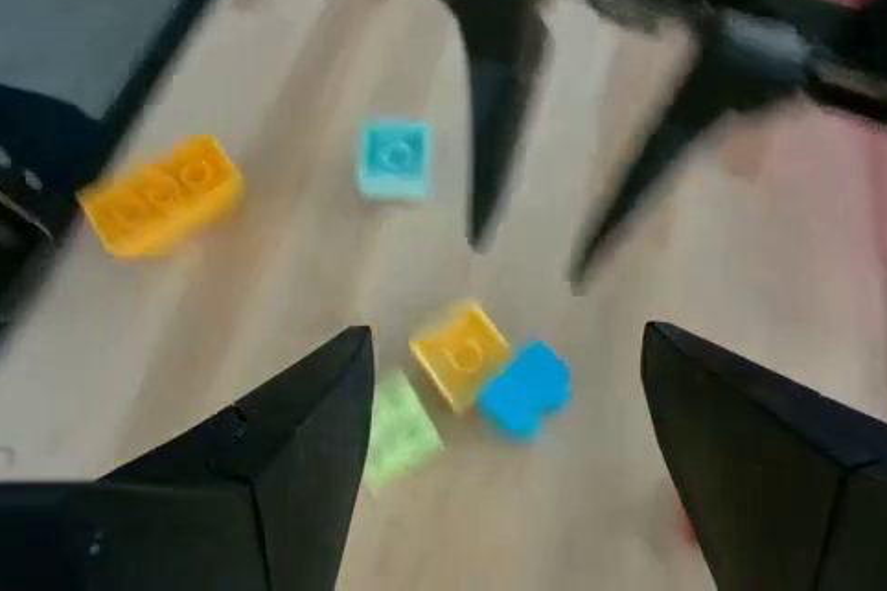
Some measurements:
1. If the pale green block located at [403, 435] tows the yellow block located at [155, 205] behind it, which way is the pair heading in the image, left or right?
right
2. Suppose the picture were reflected as in a mirror. Where would the yellow block located at [155, 205] sit relative to the gripper, left or right?
right
3. If a tool sits on the left side of the small teal block located at [396, 140] in the camera's view and pushes it sideways, will the small teal block located at [396, 140] move away from the gripper?
no
4. Scanning the photo bottom row first and moving up, which gets encountered earlier, the pale green block located at [403, 435] or the small teal block located at [396, 140]?
the pale green block
